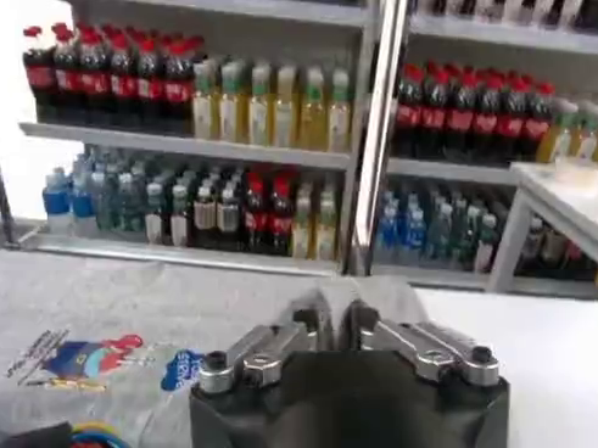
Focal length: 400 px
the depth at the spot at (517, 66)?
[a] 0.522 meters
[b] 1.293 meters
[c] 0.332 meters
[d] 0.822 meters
b

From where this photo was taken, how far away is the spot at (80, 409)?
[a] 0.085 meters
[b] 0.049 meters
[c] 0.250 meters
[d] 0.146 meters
c

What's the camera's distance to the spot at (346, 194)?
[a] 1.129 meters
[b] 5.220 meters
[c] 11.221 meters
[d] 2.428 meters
a

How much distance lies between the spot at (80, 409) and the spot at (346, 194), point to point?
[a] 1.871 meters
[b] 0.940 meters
b

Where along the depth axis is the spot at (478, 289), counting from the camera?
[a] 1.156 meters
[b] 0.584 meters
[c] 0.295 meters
a

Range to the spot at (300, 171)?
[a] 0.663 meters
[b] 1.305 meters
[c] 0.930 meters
b

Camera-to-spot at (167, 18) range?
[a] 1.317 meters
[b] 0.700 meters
a

